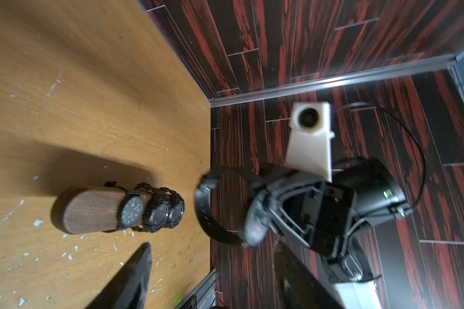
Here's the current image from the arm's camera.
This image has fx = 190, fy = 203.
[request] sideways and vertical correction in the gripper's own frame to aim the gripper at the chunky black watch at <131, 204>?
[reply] Left: 10.8 cm / down: 9.9 cm.
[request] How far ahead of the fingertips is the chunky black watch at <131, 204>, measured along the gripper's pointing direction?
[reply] ~13.5 cm.
